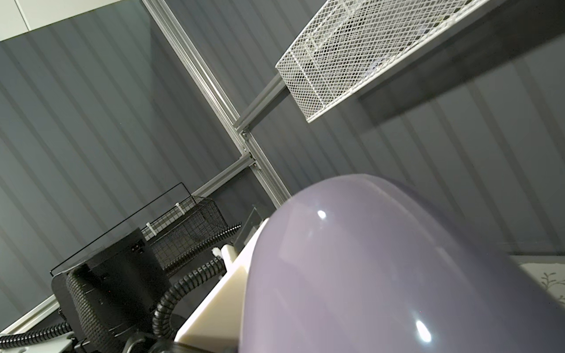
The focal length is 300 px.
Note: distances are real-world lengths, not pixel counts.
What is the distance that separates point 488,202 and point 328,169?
0.34 meters

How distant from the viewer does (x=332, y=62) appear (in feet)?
1.38

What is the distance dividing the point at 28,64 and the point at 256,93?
56.9 cm

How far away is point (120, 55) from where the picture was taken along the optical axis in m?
0.82

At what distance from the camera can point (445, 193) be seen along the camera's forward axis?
1.836 feet

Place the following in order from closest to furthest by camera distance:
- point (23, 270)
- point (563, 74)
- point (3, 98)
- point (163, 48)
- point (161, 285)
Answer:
point (161, 285) < point (563, 74) < point (23, 270) < point (3, 98) < point (163, 48)

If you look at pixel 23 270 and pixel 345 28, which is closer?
pixel 345 28

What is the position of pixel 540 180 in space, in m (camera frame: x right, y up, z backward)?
(0.359, -0.006, -0.443)

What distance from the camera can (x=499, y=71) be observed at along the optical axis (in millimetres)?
411

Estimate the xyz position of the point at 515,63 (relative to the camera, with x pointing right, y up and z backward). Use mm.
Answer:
(285, 129, -395)

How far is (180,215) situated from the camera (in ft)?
2.54

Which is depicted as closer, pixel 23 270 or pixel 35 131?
pixel 23 270

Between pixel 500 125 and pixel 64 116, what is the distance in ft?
2.96

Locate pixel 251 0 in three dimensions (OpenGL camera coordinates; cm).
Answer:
(-6.9, 34.8, -64.7)

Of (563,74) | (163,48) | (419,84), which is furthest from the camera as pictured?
(163,48)

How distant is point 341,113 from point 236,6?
0.33 meters

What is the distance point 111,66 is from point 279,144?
0.50 m

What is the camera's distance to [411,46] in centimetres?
33.7

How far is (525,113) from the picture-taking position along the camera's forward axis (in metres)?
0.41

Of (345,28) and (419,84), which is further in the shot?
(419,84)

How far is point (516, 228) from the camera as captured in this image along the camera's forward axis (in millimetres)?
503

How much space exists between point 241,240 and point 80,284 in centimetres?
11.4

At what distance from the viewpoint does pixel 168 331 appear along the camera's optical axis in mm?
170
